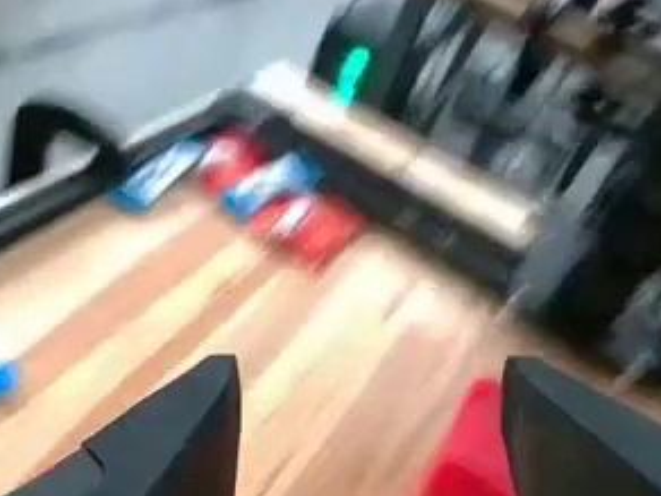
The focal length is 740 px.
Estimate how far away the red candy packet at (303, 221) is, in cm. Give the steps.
Real size ≈ 7.2 cm
Endpoints: (271, 203), (346, 246)
Size in the image = sqrt((346 - 271)^2 + (246 - 203)^2) = 86 px
Distance = focal length * real size / size in the image = 740 * 7.2 / 86 = 62.0 cm
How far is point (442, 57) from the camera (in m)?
2.499
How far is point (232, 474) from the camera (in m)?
0.097
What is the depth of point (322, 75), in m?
2.211
